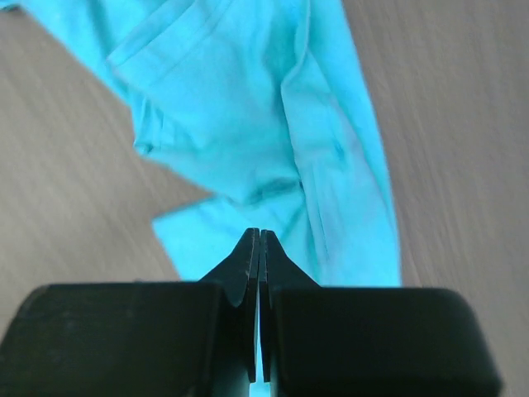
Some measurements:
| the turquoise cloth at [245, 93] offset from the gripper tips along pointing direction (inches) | 4.5 |
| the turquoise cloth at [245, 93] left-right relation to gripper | left |
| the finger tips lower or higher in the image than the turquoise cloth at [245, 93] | lower |
